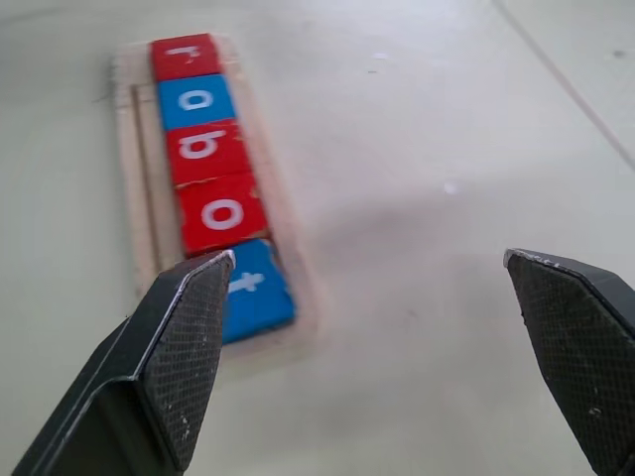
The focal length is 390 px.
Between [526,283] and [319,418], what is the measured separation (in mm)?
71

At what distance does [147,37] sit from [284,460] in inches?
8.16

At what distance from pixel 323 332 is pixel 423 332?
33mm

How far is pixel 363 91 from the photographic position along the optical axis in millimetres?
190

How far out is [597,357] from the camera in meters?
0.067

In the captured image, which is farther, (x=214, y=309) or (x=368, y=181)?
(x=368, y=181)

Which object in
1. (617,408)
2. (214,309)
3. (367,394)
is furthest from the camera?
(367,394)

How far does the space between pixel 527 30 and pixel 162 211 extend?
0.224 meters

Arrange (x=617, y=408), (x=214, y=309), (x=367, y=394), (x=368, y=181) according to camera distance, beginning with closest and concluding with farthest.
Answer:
(x=617, y=408) → (x=214, y=309) → (x=367, y=394) → (x=368, y=181)

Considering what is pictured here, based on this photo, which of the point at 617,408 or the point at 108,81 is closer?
the point at 617,408

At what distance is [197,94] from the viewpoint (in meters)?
0.175

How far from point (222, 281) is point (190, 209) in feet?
0.201

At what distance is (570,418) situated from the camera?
7.6 cm

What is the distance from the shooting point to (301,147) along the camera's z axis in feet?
0.565

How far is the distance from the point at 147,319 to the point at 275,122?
132 millimetres

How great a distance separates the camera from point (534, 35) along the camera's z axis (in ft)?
0.722

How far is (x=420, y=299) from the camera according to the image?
13.8 centimetres

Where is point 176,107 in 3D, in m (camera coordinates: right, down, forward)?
(-0.060, -0.057, 0.170)

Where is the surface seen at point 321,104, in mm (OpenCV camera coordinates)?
(4, -63, 185)

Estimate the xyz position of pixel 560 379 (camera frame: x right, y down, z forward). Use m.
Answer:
(0.051, 0.029, 0.079)

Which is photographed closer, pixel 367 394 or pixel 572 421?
pixel 572 421

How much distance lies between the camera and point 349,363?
128 mm

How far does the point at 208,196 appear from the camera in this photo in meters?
0.148
